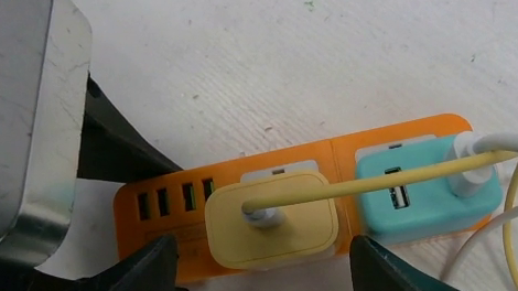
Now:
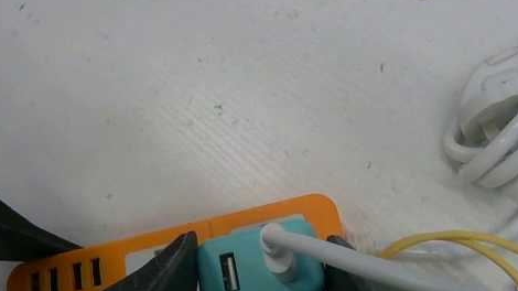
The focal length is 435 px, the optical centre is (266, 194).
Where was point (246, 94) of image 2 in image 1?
out of view
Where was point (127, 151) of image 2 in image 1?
[213, 51]
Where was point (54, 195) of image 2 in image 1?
[137, 98]
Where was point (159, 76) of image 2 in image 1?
out of view
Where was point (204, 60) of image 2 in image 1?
out of view
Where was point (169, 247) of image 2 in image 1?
on the gripper
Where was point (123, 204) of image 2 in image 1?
[212, 104]
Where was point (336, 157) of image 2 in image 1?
[438, 50]
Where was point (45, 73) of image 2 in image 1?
out of view
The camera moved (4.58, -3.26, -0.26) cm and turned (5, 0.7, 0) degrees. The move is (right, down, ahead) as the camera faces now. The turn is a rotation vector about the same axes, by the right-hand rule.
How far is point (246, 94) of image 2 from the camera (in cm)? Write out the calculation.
Match in image 1: out of view, so can't triangulate
Depth ≈ 23.7 cm
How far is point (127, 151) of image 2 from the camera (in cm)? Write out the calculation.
Match in image 1: (213, 51)
Lens distortion: small
Without the rotation = (213, 51) rotated by (-5, -0.7, 0) degrees = (209, 92)
Parallax in x = 209 − 127 = 82 px
Pixels from centre = 209 − 266 = -57 px
Depth = (focal length × move right − pixels from centre × move ahead) / parallax = (435 × 4.58 − (-57) × (-0.26)) / 82 = (1992.3 − 14.82) / 82 = 1977.48 / 82 = 24.1 cm
